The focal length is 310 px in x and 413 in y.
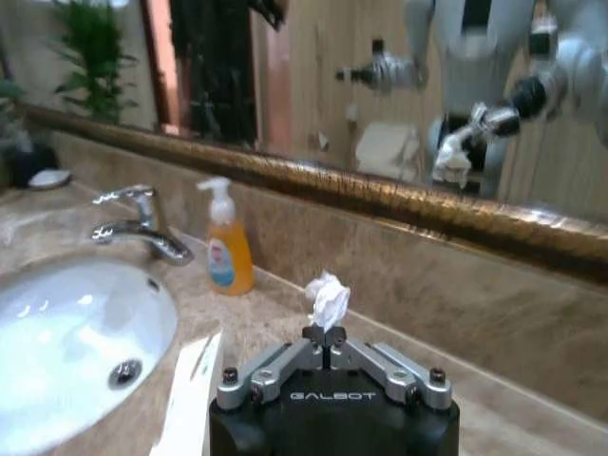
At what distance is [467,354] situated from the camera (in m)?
0.422

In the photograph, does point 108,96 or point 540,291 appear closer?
point 540,291

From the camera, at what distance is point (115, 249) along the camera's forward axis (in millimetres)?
716

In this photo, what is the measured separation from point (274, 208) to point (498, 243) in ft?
1.135

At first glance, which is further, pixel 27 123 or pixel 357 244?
pixel 27 123

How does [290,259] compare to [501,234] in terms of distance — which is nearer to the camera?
[501,234]

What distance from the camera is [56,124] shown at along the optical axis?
0.995 metres

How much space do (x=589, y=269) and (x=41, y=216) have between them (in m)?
1.167

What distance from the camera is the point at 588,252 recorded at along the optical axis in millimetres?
308

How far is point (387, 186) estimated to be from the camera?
0.412 m

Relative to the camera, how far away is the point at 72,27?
108.0cm

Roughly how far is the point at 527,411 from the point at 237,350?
0.383 m

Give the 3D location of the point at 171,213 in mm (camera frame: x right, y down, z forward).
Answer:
(-330, -40, 750)

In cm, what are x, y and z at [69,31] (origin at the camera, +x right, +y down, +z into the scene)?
(-83.9, -53.8, 108.3)

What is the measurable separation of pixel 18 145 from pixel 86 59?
0.316 metres

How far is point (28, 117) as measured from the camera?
42.60 inches

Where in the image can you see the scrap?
[330, 297]

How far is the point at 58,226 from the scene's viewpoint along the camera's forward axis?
2.613 feet
